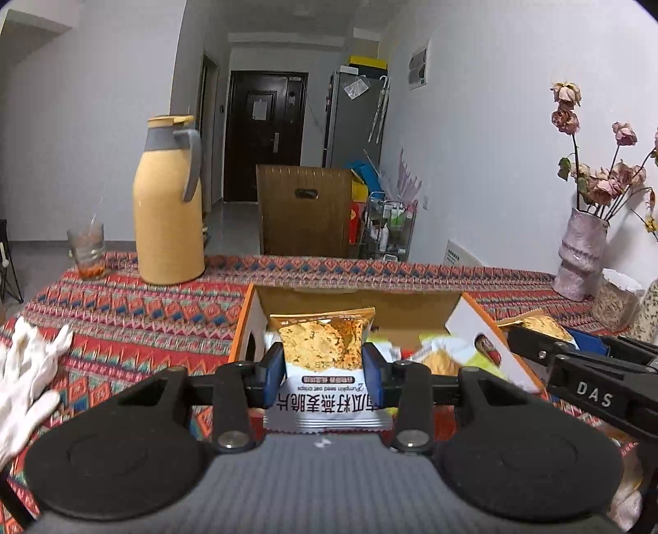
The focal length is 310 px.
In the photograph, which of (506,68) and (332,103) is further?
(332,103)

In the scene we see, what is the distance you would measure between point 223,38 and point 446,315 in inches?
177.23

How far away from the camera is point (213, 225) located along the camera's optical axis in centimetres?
349.5

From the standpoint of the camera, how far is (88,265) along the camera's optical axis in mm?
490

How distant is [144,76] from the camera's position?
1.94m

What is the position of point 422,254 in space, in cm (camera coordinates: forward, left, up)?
(200.5, -66.5, 13.7)

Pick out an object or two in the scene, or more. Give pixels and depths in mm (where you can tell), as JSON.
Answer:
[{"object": "wooden chair", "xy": [304, 210], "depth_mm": 1185}, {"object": "glass", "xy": [86, 251]}, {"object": "patterned tablecloth", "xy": [136, 325], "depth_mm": 403}, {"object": "yellow thermos jug", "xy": [169, 206], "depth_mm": 479}, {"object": "white glove", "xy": [29, 370]}, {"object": "open cardboard snack box", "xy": [473, 325], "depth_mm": 411}]

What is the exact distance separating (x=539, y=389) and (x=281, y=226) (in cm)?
104.4

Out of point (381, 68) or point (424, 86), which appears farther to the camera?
point (381, 68)

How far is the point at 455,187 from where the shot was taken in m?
1.57

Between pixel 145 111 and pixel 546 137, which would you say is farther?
pixel 145 111

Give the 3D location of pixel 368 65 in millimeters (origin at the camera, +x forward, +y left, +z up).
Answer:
(2654, -461, 2178)

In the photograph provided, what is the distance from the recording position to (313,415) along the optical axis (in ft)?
0.41

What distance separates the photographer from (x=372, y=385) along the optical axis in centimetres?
11.8

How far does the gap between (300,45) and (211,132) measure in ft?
6.48

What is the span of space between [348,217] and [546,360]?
116.3 cm

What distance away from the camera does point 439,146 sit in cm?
173.4

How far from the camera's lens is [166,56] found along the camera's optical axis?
6.244 ft
